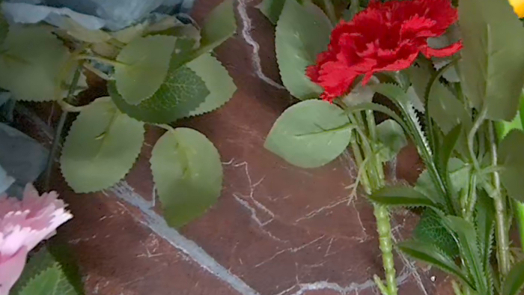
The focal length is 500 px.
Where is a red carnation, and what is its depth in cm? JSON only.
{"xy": [379, 39], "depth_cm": 21.1}
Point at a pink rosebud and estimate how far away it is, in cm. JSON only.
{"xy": [15, 223], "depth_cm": 16.6}
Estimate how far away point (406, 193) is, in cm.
24.4
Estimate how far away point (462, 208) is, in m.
0.258
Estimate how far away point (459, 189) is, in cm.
25.7
